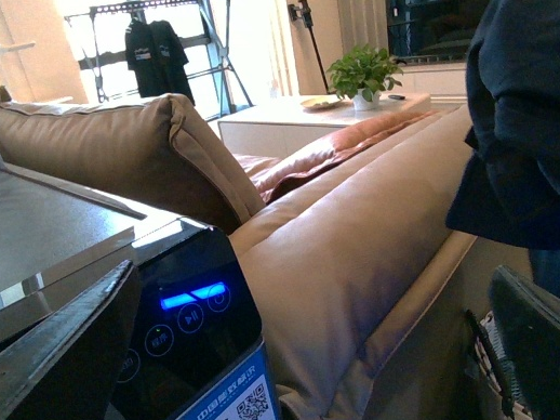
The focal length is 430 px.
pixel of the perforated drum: Not visible
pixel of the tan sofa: (x=334, y=235)
